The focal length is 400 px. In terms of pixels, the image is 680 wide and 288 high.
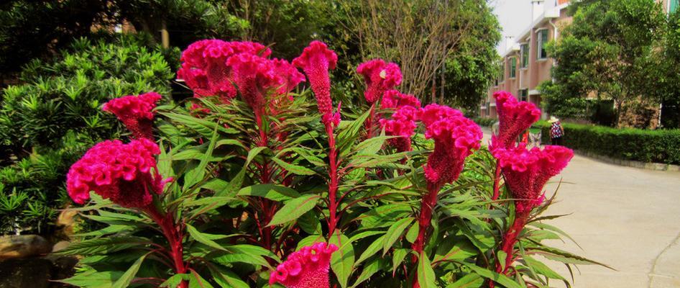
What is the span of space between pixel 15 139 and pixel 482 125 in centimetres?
4297

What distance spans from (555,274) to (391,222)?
2.03 ft

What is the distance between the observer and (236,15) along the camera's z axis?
6.71 m

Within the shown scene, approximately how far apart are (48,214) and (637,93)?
58.5ft

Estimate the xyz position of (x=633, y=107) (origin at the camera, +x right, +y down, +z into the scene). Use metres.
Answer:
(12.01, -1.49, 16.45)

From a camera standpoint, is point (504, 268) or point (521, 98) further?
point (521, 98)

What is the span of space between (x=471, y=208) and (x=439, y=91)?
17.4 metres

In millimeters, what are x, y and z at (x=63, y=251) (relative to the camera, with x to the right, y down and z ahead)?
(-770, 299, 1120)

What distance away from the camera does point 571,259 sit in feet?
4.25

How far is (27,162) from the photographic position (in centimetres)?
278

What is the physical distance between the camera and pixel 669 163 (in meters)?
12.0

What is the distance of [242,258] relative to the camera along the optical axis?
1127 mm

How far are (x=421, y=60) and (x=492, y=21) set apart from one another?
9.20 meters

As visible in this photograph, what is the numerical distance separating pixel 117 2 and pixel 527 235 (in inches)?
154

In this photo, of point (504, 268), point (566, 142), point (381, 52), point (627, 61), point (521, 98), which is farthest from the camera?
point (521, 98)

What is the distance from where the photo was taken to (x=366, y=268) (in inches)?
48.3

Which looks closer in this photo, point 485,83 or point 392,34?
point 392,34

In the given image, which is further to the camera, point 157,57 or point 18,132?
point 157,57

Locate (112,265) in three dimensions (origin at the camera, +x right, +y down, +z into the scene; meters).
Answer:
(-0.67, 0.36, 1.19)

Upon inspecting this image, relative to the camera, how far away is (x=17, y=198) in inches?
105

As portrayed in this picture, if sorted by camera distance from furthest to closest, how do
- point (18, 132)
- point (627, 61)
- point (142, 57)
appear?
point (627, 61)
point (142, 57)
point (18, 132)

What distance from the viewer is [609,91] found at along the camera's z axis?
15617 mm

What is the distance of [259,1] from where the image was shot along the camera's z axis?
335 inches
